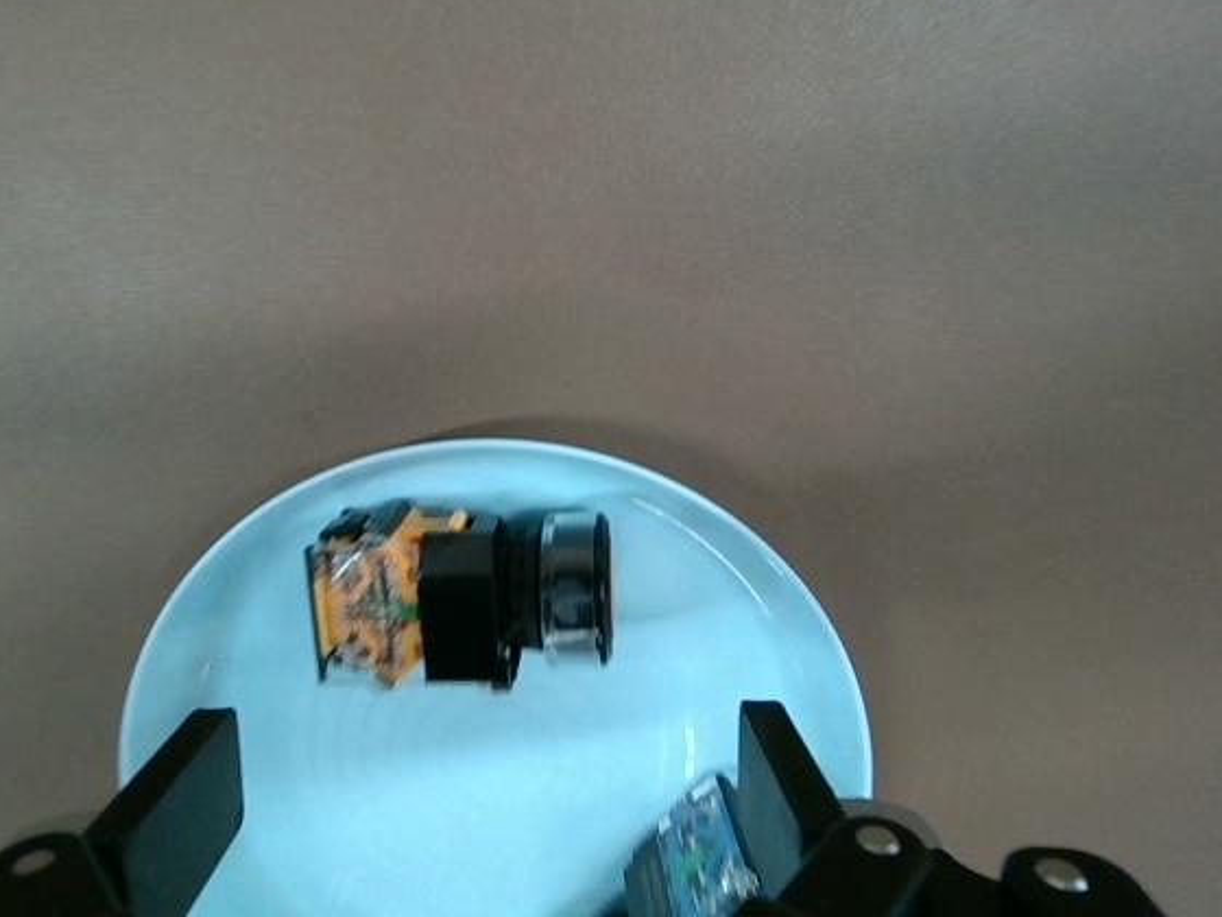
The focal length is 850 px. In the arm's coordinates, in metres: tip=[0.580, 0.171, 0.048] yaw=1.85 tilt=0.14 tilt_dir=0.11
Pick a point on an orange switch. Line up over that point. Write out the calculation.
Orange switch: at (457, 597)
Going straight down, the gripper lands at: (503, 660)
Gap right in the picture ≈ -0.010 m
Gap up in the picture ≈ 0.015 m
Picture right, in the arm's axes = (cos(yaw), sin(yaw)) = (cos(1.85), sin(1.85)) = (-0.276, 0.961)
Picture up, in the arm's axes = (-sin(yaw), cos(yaw)) = (-0.961, -0.276)
Move = gap right × picture right + gap up × picture up = -0.010 × (-0.276, 0.961) + 0.015 × (-0.961, -0.276) = (-0.012, -0.014) m
New position = tip + move = (0.580, 0.171) + (-0.012, -0.014) = (0.568, 0.157) m
Length of the move = √((-0.012)² + (-0.014)²) = 0.018 m
Lined up before moving (within 0.02 m)? 0.018 < 0.02, so yes
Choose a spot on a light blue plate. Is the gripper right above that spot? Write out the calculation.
Light blue plate: at (564, 806)
Going straight down, the gripper lands at: (503, 660)
Gap right in the picture ≈ 0.013 m
Gap up in the picture ≈ -0.061 m
Picture right, in the arm's axes = (cos(yaw), sin(yaw)) = (cos(1.85), sin(1.85)) = (-0.276, 0.961)
Picture up, in the arm's axes = (-sin(yaw), cos(yaw)) = (-0.961, -0.276)
Move = gap right × picture right + gap up × picture up = 0.013 × (-0.276, 0.961) + (-0.061) × (-0.961, -0.276) = (0.055, 0.029) m
New position = tip + move = (0.580, 0.171) + (0.055, 0.029) = (0.635, 0.200) m
Length of the move = √(0.055² + 0.029²) = 0.062 m
Lined up (within 0.02 m)? 0.062 ≥ 0.02, so no
